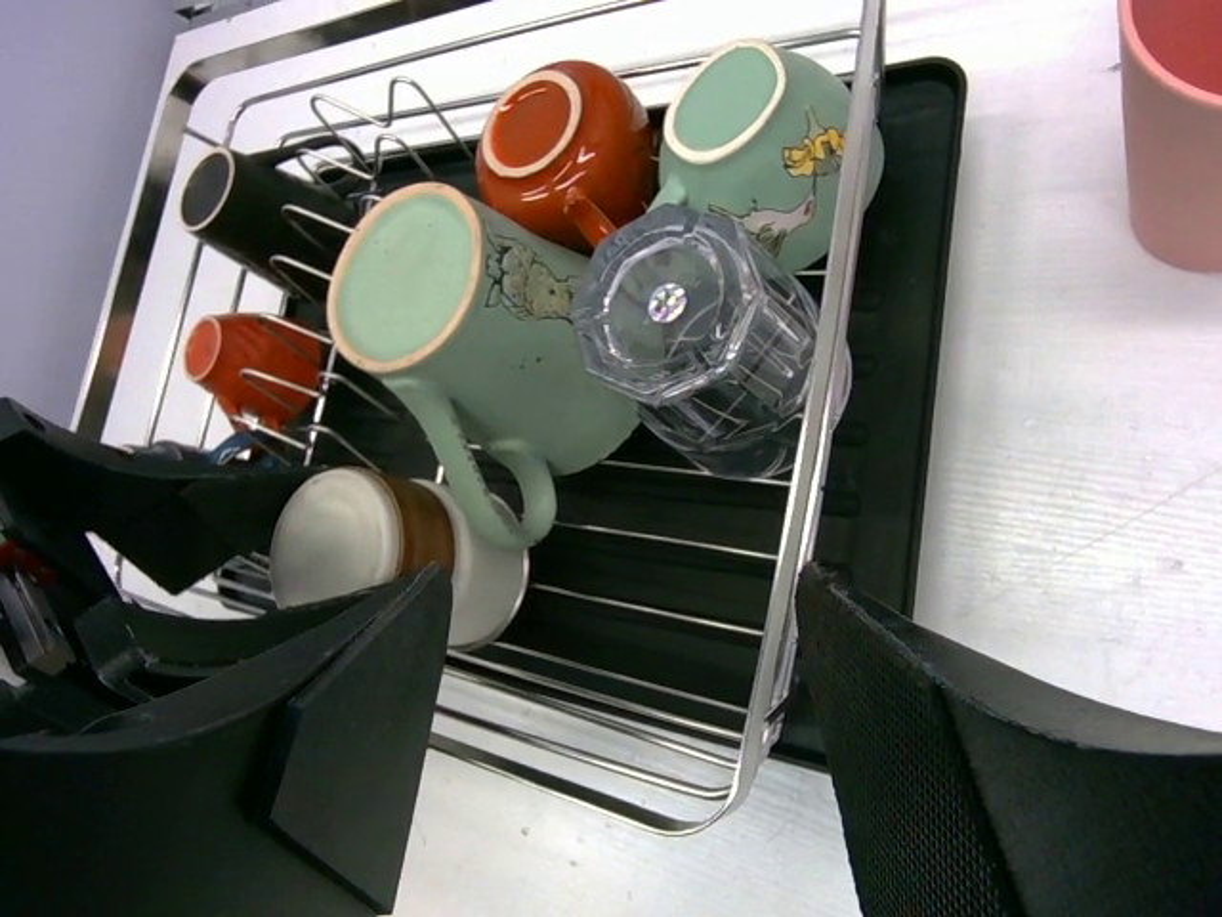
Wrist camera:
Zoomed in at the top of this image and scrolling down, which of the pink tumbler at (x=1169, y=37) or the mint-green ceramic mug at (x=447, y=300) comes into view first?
The pink tumbler.
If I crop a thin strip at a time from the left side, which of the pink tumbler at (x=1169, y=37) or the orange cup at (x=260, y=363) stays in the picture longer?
The pink tumbler.
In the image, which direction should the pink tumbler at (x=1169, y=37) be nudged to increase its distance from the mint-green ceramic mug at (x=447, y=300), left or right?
Right.
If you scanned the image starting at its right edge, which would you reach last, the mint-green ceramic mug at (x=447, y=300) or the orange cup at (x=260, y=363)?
The orange cup.
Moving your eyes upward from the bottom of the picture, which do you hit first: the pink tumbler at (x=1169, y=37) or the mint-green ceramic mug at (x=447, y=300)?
The mint-green ceramic mug.
